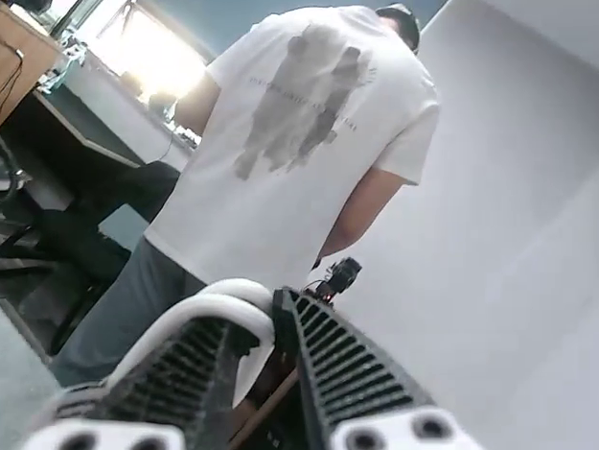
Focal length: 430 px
Does the surface at (x=483, y=428) fall at a range of less than 1 m from the camera? (yes/no)
no
Where along the depth axis is the surface at (x=351, y=177), counting from the camera? Reply in plain English.
Estimated at 0.85 m.
the depth at the surface at (x=429, y=373)? Reply in plain English.
That's 1.74 m.
So how far away from us is the surface at (x=564, y=89) in this picture? Reply in plain English.
Its depth is about 1.84 m.
At what distance from the camera does the surface at (x=501, y=341) appear? Reply in plain English.
It's roughly 1.68 m from the lens.
How far is the surface at (x=351, y=177) from the surface at (x=555, y=288)? Reply in plain English.
About 1.25 m.
Estimate the camera's range to the surface at (x=555, y=288). Reply in plain English.
The depth is 1.68 m.
